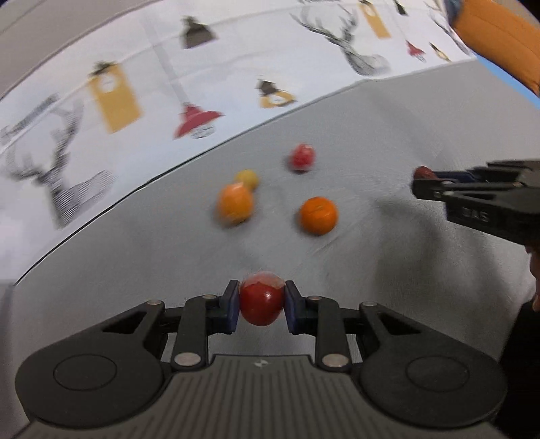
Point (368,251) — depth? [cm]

22 cm.

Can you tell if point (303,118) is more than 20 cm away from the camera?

Yes.

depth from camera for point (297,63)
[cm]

39 cm.

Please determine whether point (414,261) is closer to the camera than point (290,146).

Yes.

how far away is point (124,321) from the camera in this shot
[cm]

8 cm.

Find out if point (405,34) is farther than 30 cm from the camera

Yes.

